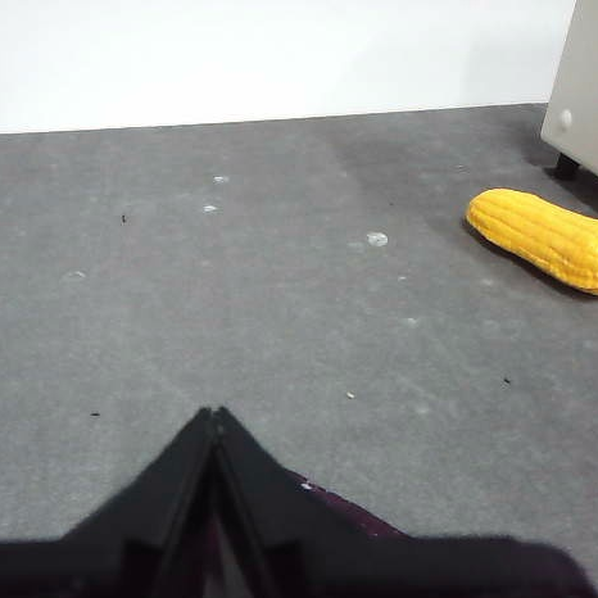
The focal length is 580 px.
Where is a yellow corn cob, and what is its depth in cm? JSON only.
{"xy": [569, 244], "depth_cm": 36.8}
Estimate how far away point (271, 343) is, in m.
0.347
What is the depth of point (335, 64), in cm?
71.1
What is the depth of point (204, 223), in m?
0.488
